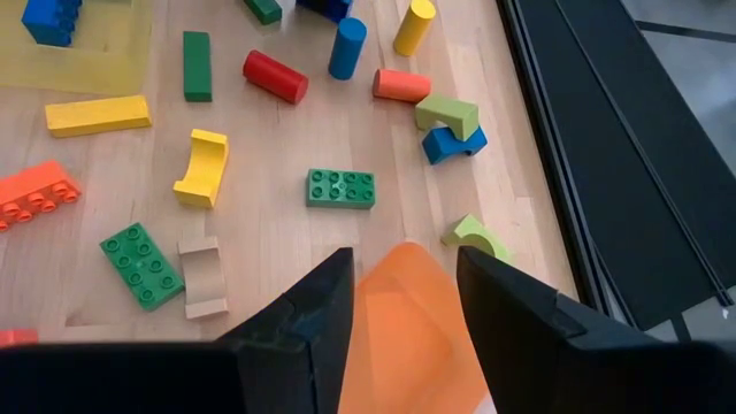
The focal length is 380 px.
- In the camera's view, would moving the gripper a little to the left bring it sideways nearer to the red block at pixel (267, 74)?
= yes
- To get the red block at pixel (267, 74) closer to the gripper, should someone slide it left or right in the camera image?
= right
